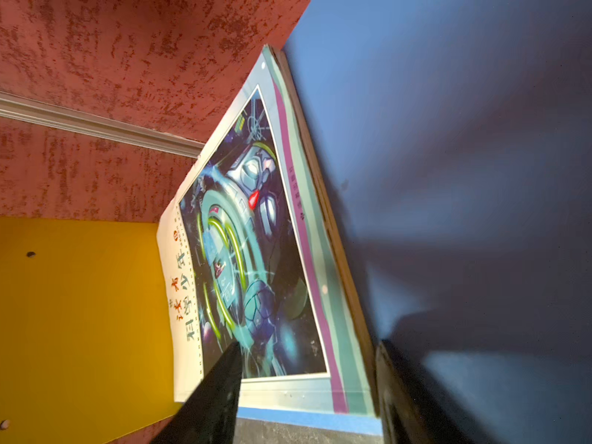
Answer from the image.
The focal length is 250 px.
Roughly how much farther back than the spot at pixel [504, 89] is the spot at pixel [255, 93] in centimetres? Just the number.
9.5
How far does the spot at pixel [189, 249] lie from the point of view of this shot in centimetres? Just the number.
25.1
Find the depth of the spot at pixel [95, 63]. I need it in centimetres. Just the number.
37.2
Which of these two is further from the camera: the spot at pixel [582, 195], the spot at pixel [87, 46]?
spot at pixel [87, 46]
